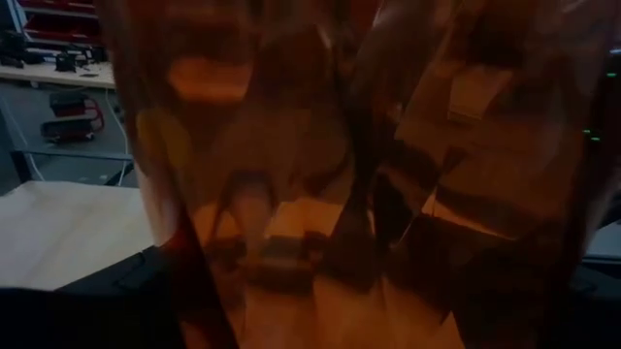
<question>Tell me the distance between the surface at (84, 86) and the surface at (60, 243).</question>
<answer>64.9 in</answer>
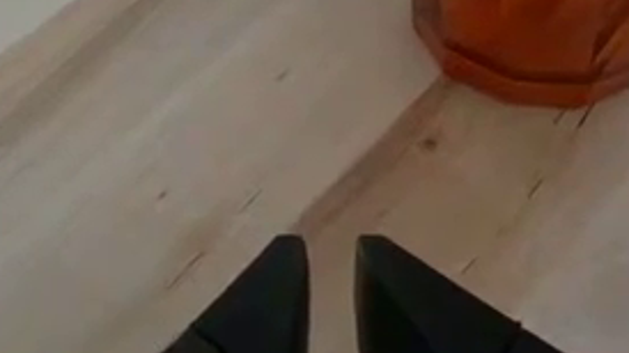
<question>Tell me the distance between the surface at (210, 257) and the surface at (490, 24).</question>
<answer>3.0 in</answer>
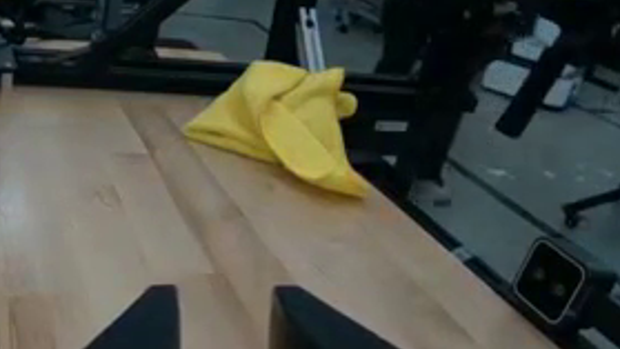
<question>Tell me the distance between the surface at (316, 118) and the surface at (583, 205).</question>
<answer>99.6 in</answer>
